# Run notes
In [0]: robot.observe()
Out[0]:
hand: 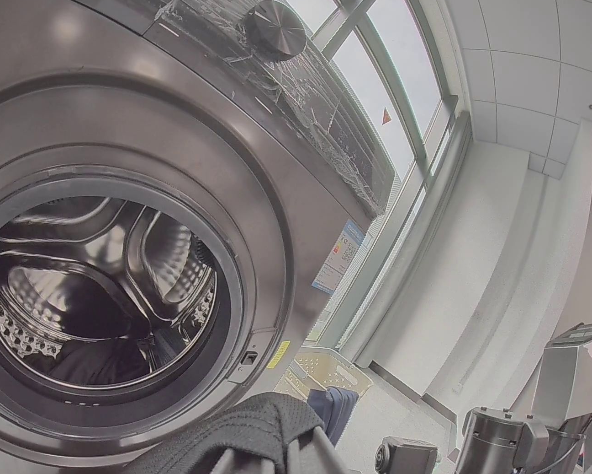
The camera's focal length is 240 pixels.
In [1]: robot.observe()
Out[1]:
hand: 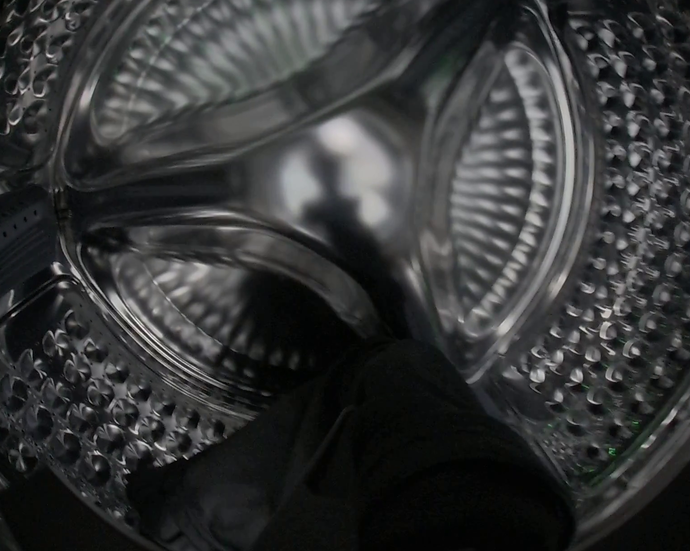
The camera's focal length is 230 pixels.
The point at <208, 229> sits 14 centimeters from the camera.
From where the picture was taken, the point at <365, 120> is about 12 centimeters away.
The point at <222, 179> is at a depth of 13 centimeters.
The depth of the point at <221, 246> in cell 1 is 15 centimeters.
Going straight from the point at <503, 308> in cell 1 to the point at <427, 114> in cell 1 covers 21 centimeters.
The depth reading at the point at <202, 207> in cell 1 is 13 centimeters.
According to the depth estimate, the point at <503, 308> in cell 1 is 22 centimeters from the camera.
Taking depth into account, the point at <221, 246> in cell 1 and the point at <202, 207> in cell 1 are 3 centimeters apart.
